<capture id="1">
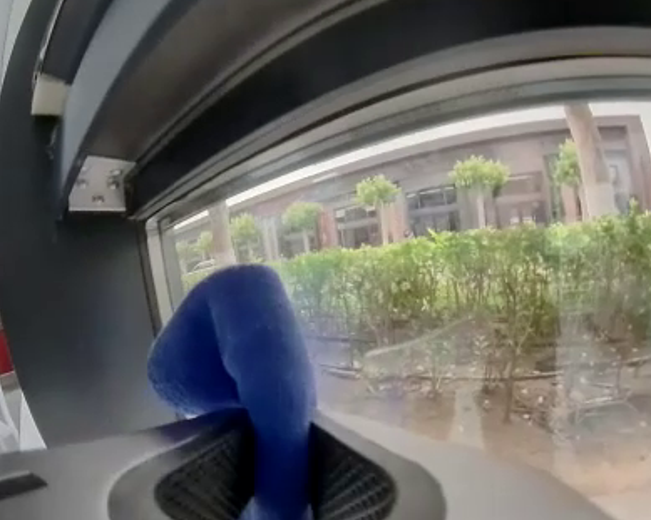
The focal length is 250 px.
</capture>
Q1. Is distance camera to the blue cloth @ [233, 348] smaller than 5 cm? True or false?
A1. false

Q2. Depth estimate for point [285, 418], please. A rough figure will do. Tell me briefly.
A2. Somewhere near 8 cm.

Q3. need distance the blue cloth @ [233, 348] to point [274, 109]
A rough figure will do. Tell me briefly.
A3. Roughly 9 cm.

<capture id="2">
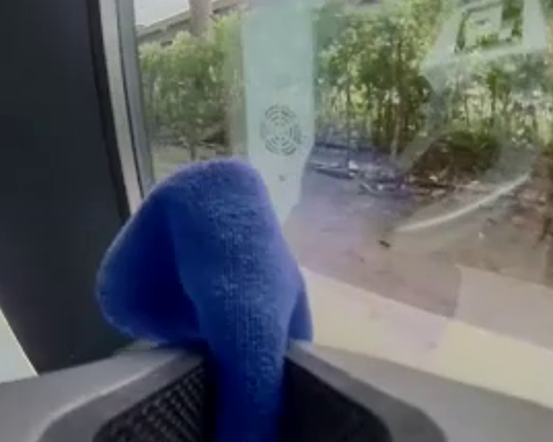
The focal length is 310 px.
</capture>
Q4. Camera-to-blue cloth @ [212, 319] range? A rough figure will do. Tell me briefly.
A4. About 10 cm.

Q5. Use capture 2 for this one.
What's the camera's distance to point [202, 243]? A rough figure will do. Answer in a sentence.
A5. It's about 10 cm away.

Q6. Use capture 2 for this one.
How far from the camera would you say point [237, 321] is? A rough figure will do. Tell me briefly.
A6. Close to 9 cm.

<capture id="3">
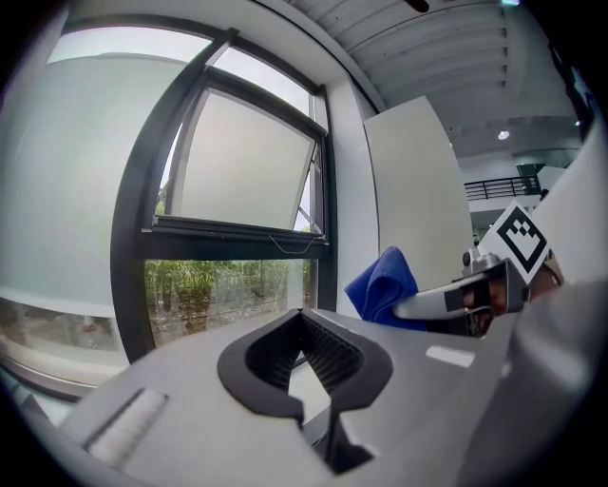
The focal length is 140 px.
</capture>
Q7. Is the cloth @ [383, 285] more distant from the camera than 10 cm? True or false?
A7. true

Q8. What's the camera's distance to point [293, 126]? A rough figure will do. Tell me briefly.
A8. Estimated at 76 cm.

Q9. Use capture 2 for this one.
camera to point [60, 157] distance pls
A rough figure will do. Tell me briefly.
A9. 19 cm or so.

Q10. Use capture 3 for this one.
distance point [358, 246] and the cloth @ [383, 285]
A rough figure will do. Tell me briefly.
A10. Somewhere around 67 cm.

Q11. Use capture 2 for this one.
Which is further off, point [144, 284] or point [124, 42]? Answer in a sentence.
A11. Point [124, 42] is further away.

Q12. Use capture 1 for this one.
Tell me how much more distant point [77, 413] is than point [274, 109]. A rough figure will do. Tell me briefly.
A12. Around 3 cm deeper.

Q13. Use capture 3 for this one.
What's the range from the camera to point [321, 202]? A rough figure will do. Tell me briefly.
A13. Looks like 85 cm.

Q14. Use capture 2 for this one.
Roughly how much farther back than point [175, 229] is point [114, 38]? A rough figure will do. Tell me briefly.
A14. Something like 8 cm.

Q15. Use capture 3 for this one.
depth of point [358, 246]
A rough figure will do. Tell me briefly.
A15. Close to 76 cm.

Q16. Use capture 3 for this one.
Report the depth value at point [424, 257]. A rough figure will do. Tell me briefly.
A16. About 53 cm from the camera.

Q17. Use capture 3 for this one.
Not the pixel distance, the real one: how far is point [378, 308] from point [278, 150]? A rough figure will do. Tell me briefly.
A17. Close to 90 cm.

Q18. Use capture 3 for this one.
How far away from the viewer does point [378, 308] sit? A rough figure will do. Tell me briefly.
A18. Roughly 13 cm.

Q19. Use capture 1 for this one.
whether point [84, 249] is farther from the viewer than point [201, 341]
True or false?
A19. true

